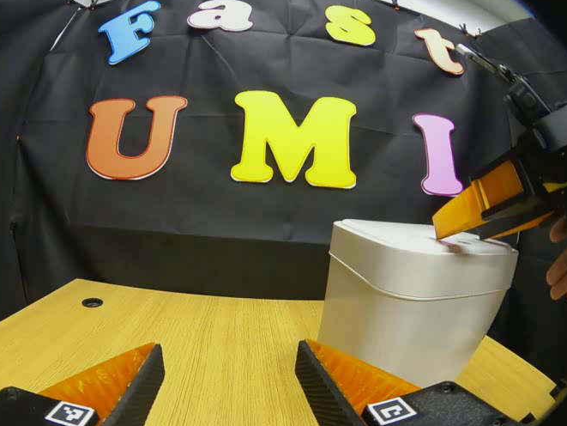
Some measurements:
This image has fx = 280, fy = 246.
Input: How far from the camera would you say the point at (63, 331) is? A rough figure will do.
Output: The depth is 32 cm.
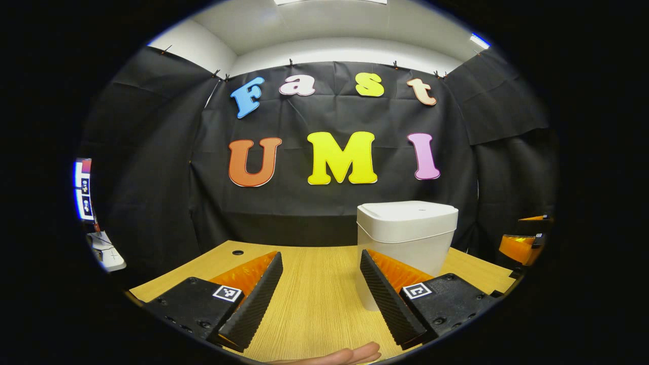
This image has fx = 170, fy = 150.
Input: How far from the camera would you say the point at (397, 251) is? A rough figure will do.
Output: The depth is 21 cm.
